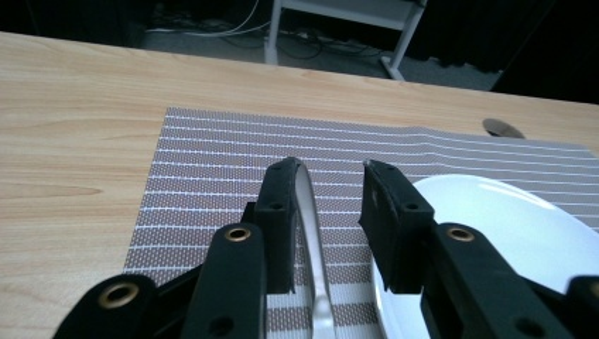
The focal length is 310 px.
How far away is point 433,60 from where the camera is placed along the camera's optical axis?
213.0 cm

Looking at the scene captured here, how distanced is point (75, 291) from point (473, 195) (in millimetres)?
259

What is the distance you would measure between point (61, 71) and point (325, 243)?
256mm

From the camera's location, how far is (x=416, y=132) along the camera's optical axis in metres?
0.300

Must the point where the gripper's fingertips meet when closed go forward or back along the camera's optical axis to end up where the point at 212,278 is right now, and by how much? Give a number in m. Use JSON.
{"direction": "back", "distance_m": 0.058}

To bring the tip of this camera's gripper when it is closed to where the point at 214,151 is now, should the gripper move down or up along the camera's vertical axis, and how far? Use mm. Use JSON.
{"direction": "up", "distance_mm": 21}

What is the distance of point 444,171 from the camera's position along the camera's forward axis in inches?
10.52

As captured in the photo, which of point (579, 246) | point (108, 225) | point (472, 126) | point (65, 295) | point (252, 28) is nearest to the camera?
point (65, 295)

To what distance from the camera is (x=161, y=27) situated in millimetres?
1574

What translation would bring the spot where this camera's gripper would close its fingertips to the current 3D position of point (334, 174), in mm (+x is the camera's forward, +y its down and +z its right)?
(123, -4, 17)

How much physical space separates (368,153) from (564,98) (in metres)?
1.300

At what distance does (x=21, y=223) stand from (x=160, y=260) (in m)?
0.075

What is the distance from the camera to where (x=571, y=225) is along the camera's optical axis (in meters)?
0.229

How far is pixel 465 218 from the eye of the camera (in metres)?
0.225

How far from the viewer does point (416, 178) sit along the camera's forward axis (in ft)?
0.833

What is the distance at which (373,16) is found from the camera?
1.572 meters

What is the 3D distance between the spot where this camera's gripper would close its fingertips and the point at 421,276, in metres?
0.047

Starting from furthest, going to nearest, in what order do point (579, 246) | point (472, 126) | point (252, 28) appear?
point (252, 28), point (472, 126), point (579, 246)

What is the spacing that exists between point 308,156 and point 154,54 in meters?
0.188

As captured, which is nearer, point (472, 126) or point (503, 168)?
point (503, 168)

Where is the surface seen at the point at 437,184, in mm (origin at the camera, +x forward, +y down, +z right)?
(226, 11, 101)

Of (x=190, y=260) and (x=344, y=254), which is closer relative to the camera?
(x=190, y=260)

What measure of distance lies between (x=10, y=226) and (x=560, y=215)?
1.174 feet

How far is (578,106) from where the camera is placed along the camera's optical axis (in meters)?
0.434

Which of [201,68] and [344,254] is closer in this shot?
[344,254]

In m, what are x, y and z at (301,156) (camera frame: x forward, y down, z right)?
(0.243, -0.011, 0.001)

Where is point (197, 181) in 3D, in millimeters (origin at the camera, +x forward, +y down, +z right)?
(205, 8, -69)
